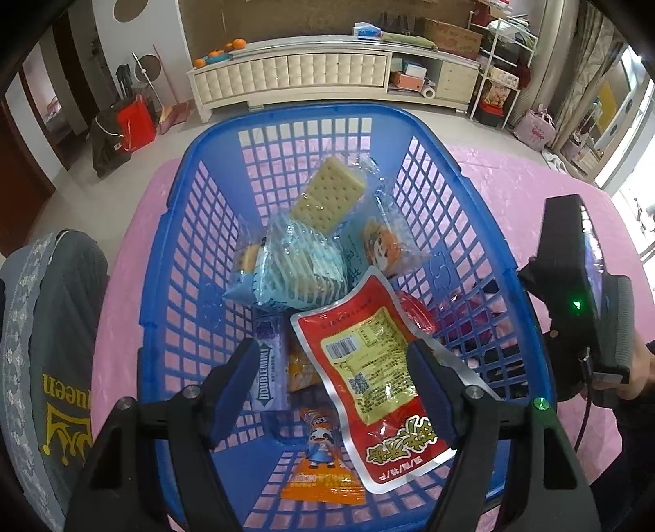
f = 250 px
<question>I want to know how far the red pouch at (374,360) is from the camera.
A) 224 millimeters B) 152 millimeters</question>
<answer>B) 152 millimeters</answer>
<question>Which of point (340,196) or the blue basket at (163,262) is the shorter distance from the camera?
A) point (340,196) B) the blue basket at (163,262)</question>
<answer>B) the blue basket at (163,262)</answer>
<question>Say how far the red pouch at (374,360) is from point (163,130).
A) 1832 millimeters B) 1243 millimeters</question>
<answer>A) 1832 millimeters</answer>
<question>Please tell me the depth of point (355,314) as seen from the camera.
A) 184 millimeters B) 529 millimeters C) 109 millimeters D) 312 millimeters</question>
<answer>A) 184 millimeters</answer>
<question>Find the distance between point (355,314) and the blue basket at (163,262).
A) 134 millimeters B) 78 millimeters C) 228 millimeters</question>
<answer>A) 134 millimeters</answer>
<question>Which is the more distant of point (282,258) and point (163,130)?
A) point (163,130) B) point (282,258)</question>
<answer>A) point (163,130)</answer>
